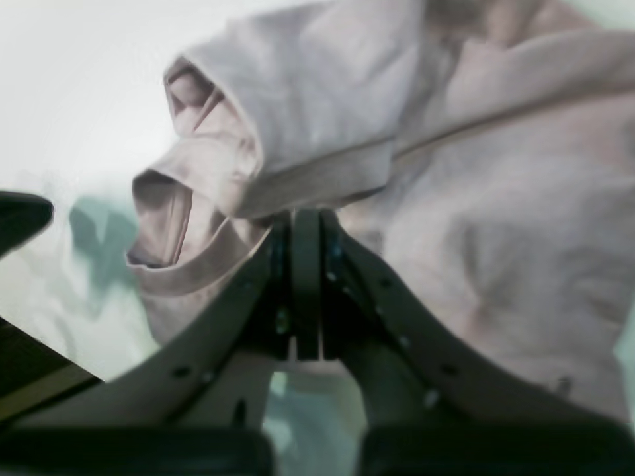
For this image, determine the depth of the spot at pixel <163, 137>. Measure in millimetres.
233mm
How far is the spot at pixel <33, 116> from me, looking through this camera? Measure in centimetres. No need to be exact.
27cm
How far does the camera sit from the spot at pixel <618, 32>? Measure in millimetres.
142mm
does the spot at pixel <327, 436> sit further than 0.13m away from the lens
Yes
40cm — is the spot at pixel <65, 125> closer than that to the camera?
Yes
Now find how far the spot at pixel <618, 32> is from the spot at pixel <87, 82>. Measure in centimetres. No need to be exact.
29cm
